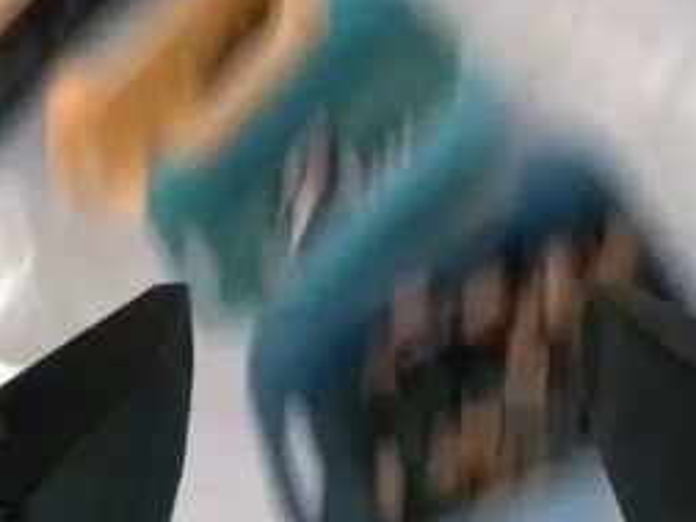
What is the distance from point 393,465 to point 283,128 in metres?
0.162

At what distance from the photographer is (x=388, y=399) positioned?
0.360 m

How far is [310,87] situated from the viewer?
0.410 m

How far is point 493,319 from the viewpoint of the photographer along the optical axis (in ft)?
1.098

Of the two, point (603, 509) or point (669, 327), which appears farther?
point (603, 509)

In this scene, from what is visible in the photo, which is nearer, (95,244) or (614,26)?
(614,26)

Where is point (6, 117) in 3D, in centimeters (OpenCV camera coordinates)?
(-23.6, -9.9, 60.0)

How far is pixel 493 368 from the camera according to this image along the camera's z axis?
0.337 meters

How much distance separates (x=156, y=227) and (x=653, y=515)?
33.3 cm

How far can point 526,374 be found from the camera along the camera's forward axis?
0.329m

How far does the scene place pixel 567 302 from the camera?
1.057ft

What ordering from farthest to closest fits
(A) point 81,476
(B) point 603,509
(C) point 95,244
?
(C) point 95,244 → (B) point 603,509 → (A) point 81,476

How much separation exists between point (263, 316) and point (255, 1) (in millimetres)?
202

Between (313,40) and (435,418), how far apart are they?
0.173 metres

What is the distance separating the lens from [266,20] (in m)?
0.473

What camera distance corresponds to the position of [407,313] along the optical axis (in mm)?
349

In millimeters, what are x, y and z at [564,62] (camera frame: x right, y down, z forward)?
(91, -85, 378)

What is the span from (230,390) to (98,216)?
0.527ft

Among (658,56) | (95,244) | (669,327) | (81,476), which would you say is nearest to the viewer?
(81,476)

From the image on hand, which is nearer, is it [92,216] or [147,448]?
[147,448]

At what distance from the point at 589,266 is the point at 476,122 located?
66 millimetres

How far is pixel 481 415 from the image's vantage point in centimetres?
33.5

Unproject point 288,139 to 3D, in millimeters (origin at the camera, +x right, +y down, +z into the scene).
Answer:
(-29, -59, 425)
